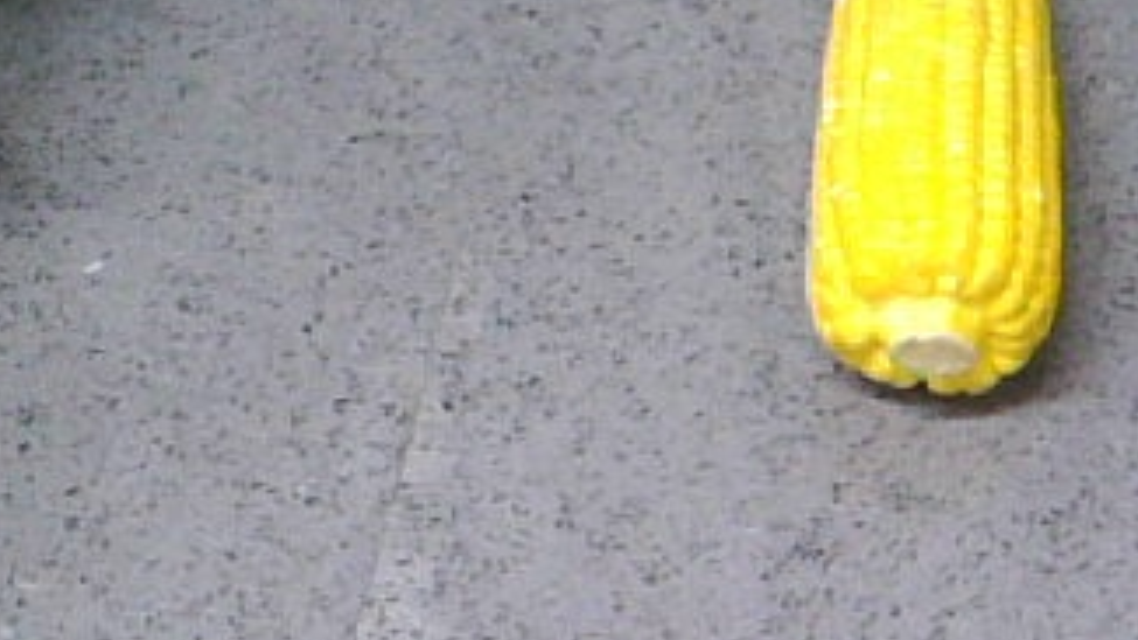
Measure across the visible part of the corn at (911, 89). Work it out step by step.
Actual size: about 4.8 cm
Opposite edges: (824, 89), (1055, 89)
Size in the image = 1055 - 824 = 231 px
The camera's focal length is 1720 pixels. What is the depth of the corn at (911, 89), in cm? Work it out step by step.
Distance = focal length * actual size / size in the image = 1720 * 4.8 / 231 = 35.7 cm
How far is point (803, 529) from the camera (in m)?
0.342
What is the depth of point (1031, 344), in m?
0.342
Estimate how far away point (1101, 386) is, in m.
0.362
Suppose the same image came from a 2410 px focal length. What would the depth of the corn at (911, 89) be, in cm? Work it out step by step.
Distance = focal length * actual size / size in the image = 2410 * 4.8 / 231 = 50.1 cm
